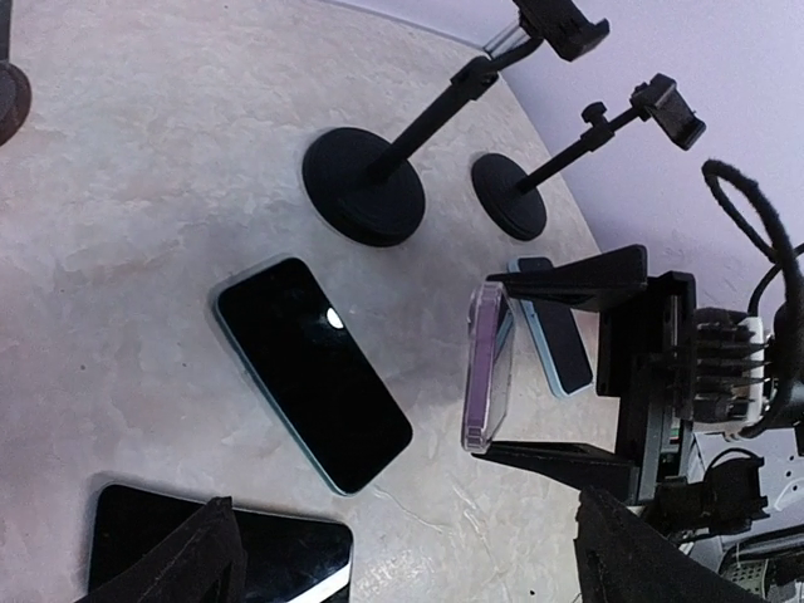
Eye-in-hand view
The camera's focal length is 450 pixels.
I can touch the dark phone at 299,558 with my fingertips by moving 5.8 cm left, 13.2 cm down and 6.6 cm forward.
